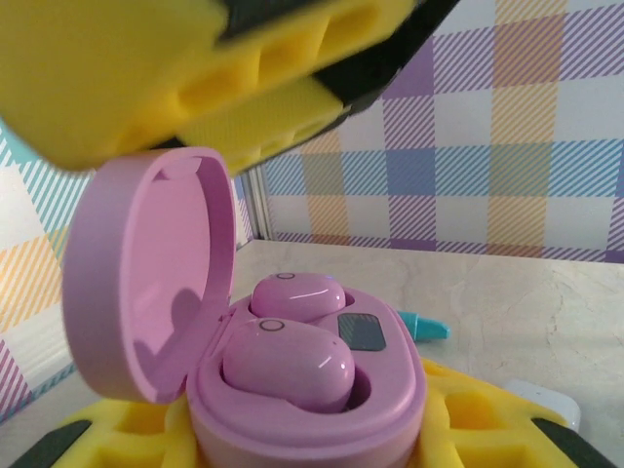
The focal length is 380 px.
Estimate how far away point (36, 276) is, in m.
0.47
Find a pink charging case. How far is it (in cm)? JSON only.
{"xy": [124, 292], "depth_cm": 4.3}
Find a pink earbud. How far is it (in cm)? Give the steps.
Pixel: (291, 296)
Edges: (252, 297), (344, 297)
Apparent size = 344 - 252 = 92 px
Real size ≈ 2.1 cm
Distance from the camera = focal length · real size / apparent size = 380 · 2.1 / 92 = 8.7 cm
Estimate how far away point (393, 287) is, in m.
0.56
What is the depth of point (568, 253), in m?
0.63
